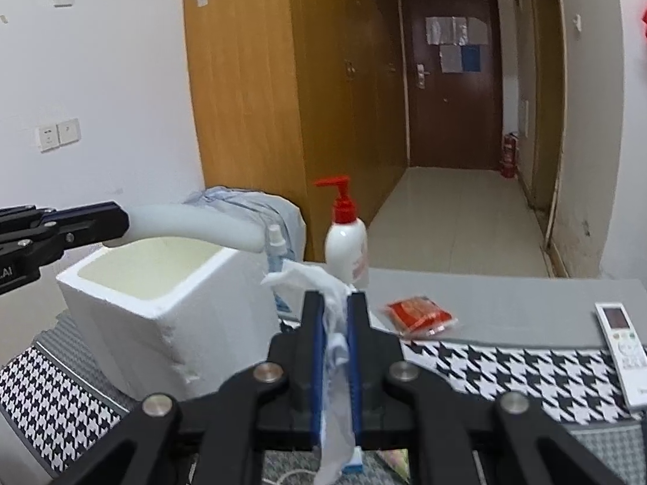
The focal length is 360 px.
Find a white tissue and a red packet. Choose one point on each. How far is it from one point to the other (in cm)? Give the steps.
White tissue: at (333, 337), depth: about 10.5 cm
Red packet: at (419, 315), depth: about 43.0 cm
Gap across the image: about 14.3 cm
Depth gap = 43.0 - 10.5 = 32.5 cm
Total distance = sqrt(gap across the image^2 + depth gap^2) = sqrt(14.3^2 + 32.5^2) = 35.5 cm
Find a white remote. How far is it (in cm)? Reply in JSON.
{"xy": [627, 348], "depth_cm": 29.8}
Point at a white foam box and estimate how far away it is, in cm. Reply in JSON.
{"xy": [169, 296], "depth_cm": 26.4}
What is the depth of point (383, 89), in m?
2.773
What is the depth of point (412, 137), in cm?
381.1
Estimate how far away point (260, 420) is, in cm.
6.7
